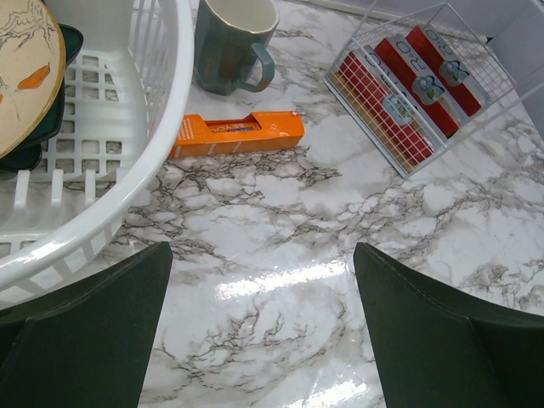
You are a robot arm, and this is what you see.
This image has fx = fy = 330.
camera-to-basket @ (410, 146) distance: 18 in
the mug approach depth from the gripper tips: 10 in
TCP lateral offset to the plate @ (32, 54): left 8 in
lateral move to align with the basket @ (410, 146): right 8 in
gap fingertips the orange toothpaste box @ (265, 131): 10 in
